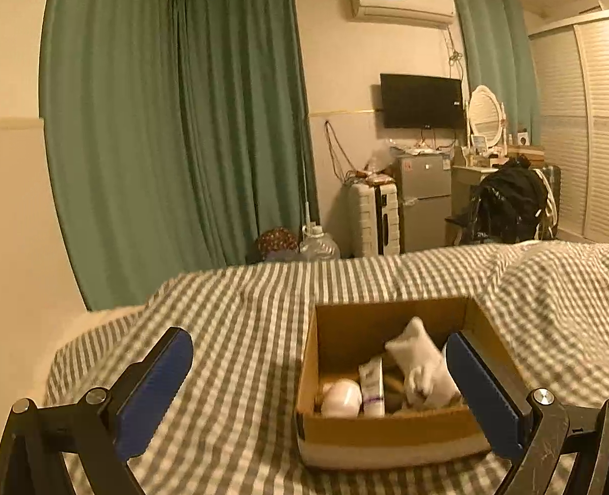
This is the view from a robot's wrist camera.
How do the white bottle at (341, 401) and point (200, 130) compare, which is closer to the camera?
=> The white bottle at (341, 401).
How do the small fridge at (421, 195) and the checked bed at (240, 462) compare, which is closer to the camera?
=> The checked bed.
How do the cardboard box at (381, 431) and the white tube at (372, 384) compare, which is closer to the camera?
=> The cardboard box.
How do point (463, 56) and the black bag at (506, 205) compare, which is closer to the camera?
=> The black bag at (506, 205).
Could you estimate how far the suitcase at (376, 220) is from the camera? No need to be exact.
=> About 6 feet.
If you stretched a string from the checked bed at (240, 462) straight to the black bag at (506, 205), how long would it be? No need to be exact.
=> About 5 feet.
Camera-to-point (221, 197) range? No need to be exact.
=> About 8 feet.
How far off is point (291, 107) from the white tube at (372, 384)? No need to be exact.
=> About 7 feet.
